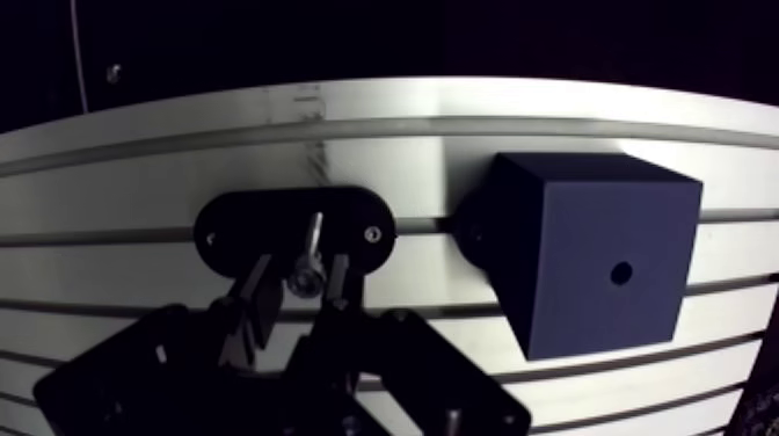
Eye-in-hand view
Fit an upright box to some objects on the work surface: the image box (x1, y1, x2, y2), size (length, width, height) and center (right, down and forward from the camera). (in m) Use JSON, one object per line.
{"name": "dark blue box", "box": [476, 153, 702, 359], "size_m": [0.081, 0.075, 0.070], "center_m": [0.086, 0.009, 0.191]}

